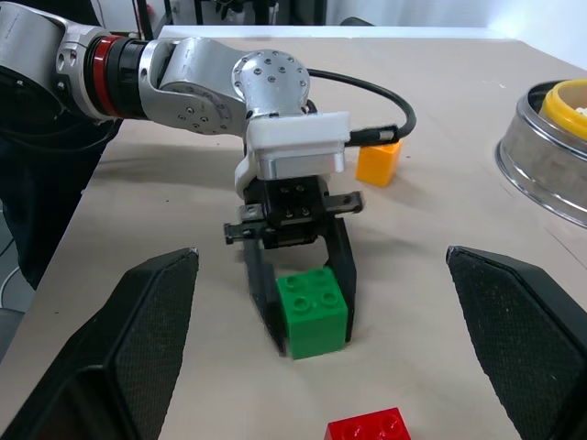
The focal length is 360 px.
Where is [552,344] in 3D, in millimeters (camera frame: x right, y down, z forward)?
(47, 22, 63)

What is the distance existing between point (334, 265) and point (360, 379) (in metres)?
0.064

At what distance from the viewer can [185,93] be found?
0.795ft

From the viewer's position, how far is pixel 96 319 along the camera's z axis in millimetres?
64

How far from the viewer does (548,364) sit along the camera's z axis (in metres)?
0.064

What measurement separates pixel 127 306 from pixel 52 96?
0.832 feet

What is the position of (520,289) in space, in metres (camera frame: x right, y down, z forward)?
(0.047, 0.014, 0.072)

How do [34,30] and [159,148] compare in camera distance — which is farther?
[159,148]

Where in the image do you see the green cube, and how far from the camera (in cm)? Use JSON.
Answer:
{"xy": [314, 312], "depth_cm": 18.3}

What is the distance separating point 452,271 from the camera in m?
0.100

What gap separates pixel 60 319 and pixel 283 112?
7.36 inches

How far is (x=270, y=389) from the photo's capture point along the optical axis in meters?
0.187

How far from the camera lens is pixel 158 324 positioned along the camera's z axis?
7.3cm

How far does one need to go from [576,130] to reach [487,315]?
309 mm

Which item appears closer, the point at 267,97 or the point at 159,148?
the point at 267,97

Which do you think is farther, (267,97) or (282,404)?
(267,97)

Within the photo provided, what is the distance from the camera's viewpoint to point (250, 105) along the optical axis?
235mm

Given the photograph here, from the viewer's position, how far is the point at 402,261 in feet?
0.843
